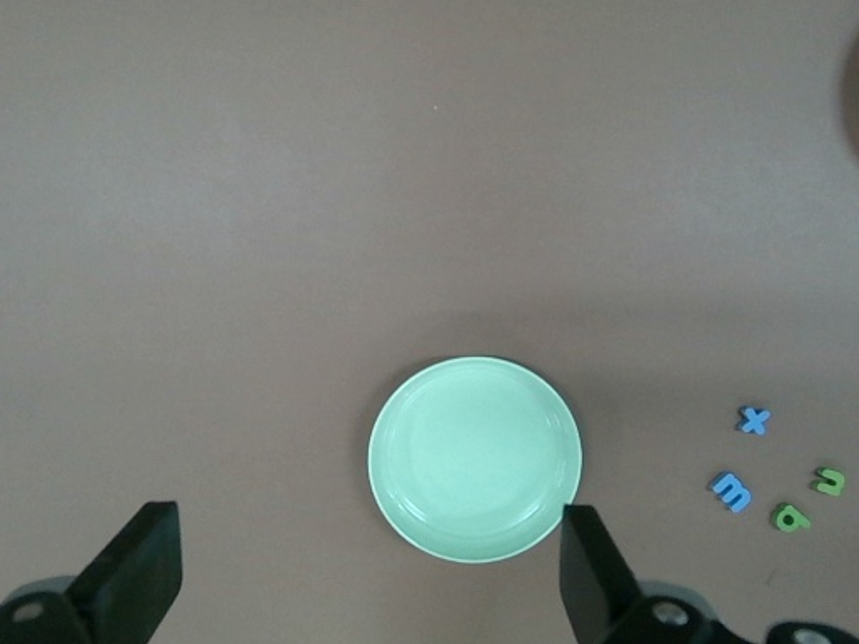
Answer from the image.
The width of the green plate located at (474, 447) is 0.199 m.
